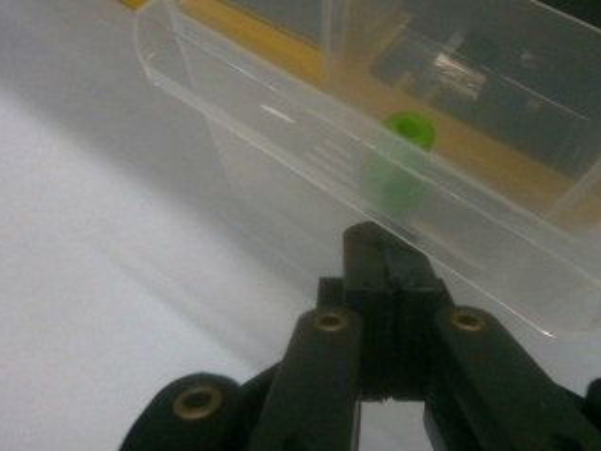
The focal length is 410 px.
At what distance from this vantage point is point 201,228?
0.18 metres

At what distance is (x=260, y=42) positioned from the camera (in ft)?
0.70

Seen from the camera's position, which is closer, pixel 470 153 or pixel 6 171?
pixel 470 153

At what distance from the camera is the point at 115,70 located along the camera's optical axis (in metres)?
0.23

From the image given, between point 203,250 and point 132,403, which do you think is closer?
point 132,403

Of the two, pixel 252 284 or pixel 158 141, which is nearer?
pixel 252 284

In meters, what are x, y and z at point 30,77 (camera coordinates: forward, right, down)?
(0.231, -0.143, -0.079)

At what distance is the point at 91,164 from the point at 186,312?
91 mm

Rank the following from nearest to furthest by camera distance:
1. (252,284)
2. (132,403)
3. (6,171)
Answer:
(132,403)
(252,284)
(6,171)

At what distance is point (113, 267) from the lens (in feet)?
0.58

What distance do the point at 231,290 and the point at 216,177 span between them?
5.8cm

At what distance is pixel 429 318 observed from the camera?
0.246 feet

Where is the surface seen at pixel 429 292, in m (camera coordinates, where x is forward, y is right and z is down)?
(0.075, 0.024, 0.013)

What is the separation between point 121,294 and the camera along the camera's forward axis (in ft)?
0.56

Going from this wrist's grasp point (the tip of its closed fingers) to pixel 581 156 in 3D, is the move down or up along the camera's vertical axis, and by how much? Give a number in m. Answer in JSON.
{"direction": "up", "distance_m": 0.034}

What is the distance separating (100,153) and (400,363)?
0.18m

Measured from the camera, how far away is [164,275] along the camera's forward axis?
17.5cm

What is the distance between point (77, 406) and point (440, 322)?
0.457ft

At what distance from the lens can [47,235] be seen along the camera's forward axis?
0.18m

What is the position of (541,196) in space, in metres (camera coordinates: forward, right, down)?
(0.163, 0.102, -0.012)

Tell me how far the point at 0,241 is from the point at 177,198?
0.07 metres

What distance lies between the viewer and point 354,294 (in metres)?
0.08

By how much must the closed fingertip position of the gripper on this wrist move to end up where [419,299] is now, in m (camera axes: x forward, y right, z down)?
(-0.036, 0.003, 0.007)

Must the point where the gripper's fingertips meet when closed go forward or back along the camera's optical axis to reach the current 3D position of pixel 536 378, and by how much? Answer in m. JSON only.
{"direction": "back", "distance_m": 0.058}

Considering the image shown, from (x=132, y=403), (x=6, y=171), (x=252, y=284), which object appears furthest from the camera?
(x=6, y=171)

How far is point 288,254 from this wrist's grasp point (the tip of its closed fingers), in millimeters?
72

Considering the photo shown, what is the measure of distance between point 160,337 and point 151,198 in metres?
0.07
